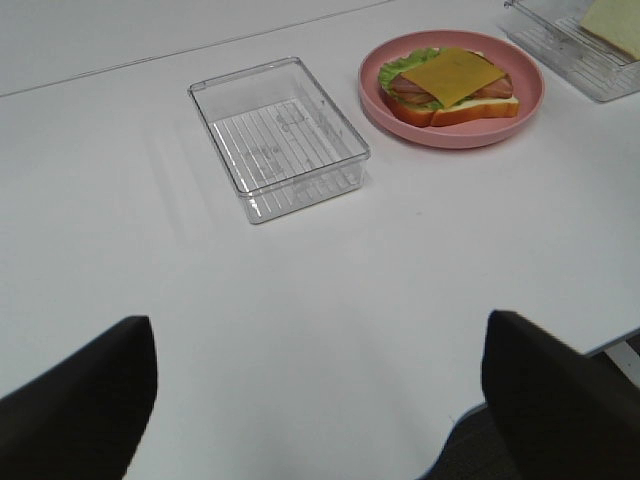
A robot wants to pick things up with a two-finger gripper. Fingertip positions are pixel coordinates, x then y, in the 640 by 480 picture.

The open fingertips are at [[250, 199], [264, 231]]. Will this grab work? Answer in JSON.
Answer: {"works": false, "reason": "off_balance"}

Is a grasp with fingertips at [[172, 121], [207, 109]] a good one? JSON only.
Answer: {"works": false, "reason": "finger_hits_object"}

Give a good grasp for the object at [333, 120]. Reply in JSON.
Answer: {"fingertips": [[202, 173], [240, 159]]}

